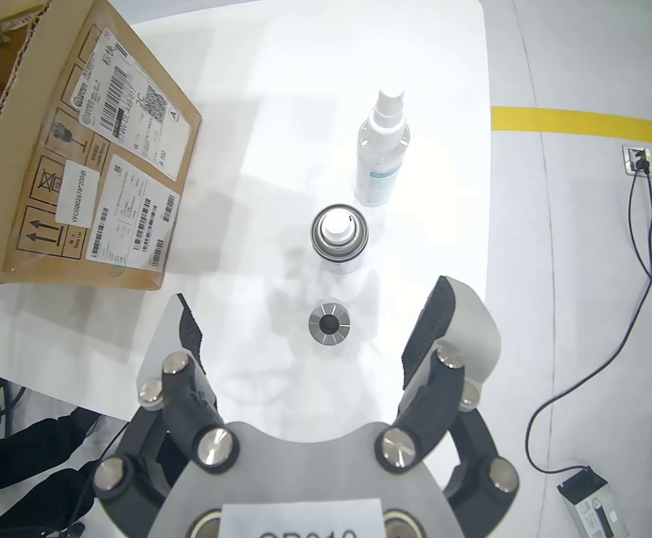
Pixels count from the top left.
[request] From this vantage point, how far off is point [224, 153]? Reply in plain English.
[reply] It's roughly 30.7 centimetres from the lens.
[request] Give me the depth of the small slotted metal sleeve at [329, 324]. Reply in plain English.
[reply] Close to 25.4 centimetres.
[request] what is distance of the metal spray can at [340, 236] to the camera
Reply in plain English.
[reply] Somewhere near 16.6 centimetres.
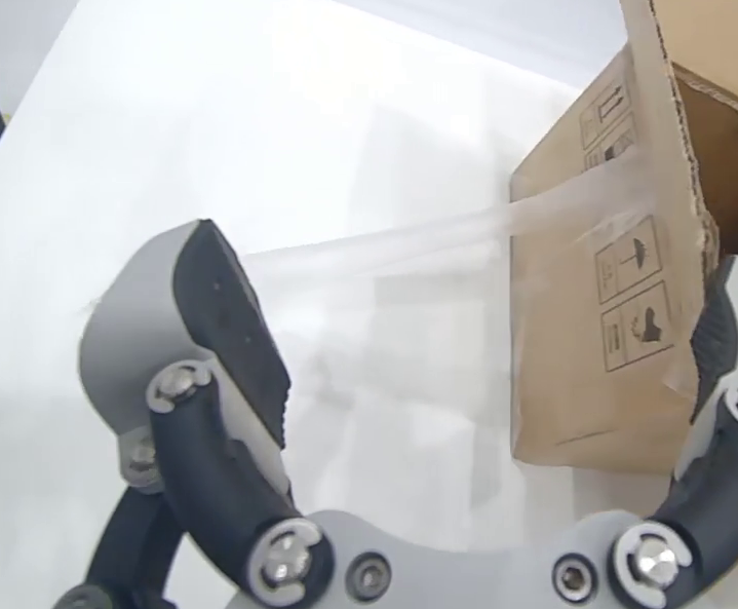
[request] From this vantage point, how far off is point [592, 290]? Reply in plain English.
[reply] It's roughly 26.8 centimetres from the lens.
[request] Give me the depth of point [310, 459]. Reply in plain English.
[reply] Close to 29.5 centimetres.
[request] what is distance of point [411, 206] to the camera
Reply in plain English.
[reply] Somewhere near 37.8 centimetres.
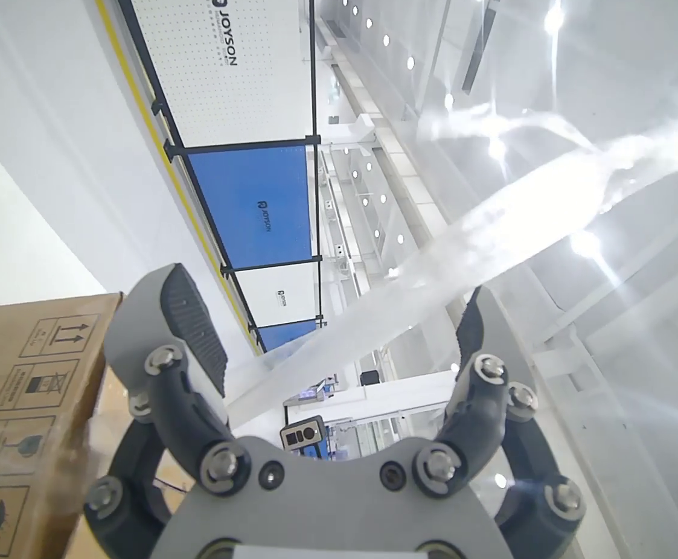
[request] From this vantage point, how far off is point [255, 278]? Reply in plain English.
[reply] It's roughly 350.5 centimetres from the lens.
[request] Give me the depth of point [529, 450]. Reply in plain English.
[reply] Close to 7.4 centimetres.
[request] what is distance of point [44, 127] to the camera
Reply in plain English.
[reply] Somewhere near 99.7 centimetres.
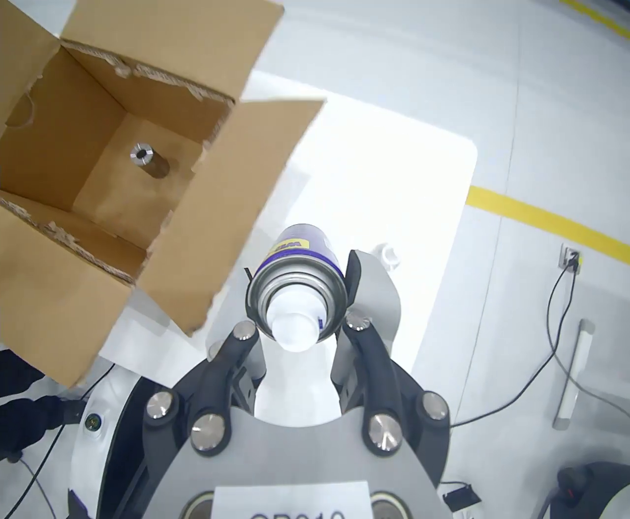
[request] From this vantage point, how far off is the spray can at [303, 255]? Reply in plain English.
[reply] It's roughly 10.0 centimetres from the lens.
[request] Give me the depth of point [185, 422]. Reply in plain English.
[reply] Close to 7.0 centimetres.
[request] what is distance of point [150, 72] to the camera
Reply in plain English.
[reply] Somewhere near 27.7 centimetres.
